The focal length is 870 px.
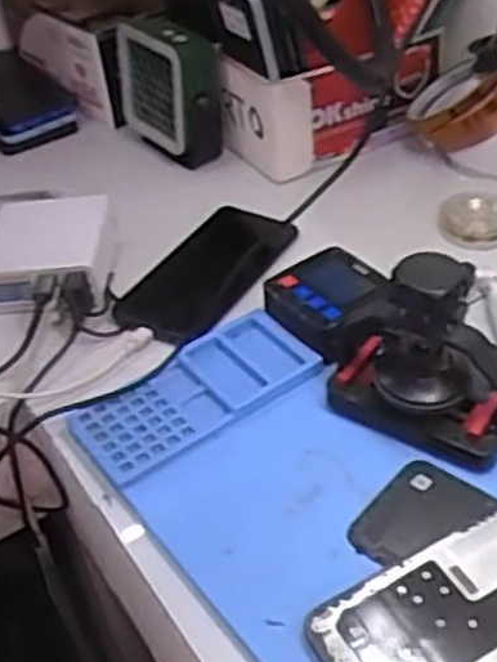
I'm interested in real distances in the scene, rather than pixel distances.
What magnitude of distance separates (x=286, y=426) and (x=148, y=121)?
1.310 feet

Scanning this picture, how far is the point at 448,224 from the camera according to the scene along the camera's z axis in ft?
2.20

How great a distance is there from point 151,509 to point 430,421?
165 mm

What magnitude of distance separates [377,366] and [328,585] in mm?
137

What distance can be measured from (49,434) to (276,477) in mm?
152

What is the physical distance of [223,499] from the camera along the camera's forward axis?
48.2cm

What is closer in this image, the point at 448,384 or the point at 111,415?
the point at 448,384

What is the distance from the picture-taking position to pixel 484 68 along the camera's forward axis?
702mm

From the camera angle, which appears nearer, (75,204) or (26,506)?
(26,506)

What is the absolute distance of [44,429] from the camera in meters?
0.55

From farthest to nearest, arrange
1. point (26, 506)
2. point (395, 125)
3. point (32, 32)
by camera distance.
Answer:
1. point (32, 32)
2. point (395, 125)
3. point (26, 506)

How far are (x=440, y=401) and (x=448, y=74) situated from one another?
396 millimetres

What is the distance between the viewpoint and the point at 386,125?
0.77m

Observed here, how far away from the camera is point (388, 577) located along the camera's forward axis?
0.43 m

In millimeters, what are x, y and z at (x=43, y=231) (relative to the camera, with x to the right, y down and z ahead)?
(-161, -79, 691)

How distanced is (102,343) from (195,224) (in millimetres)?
147

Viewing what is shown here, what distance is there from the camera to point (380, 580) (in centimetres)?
42.7

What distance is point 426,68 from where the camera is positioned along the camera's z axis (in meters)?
0.75

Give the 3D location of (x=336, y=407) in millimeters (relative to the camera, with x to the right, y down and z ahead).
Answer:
(53, 46, 521)

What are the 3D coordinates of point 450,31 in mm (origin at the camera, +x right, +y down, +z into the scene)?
(177, -263, 751)

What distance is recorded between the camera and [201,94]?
741mm

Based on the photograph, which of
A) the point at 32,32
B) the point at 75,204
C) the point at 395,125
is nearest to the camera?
the point at 75,204

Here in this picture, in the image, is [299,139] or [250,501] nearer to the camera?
[250,501]
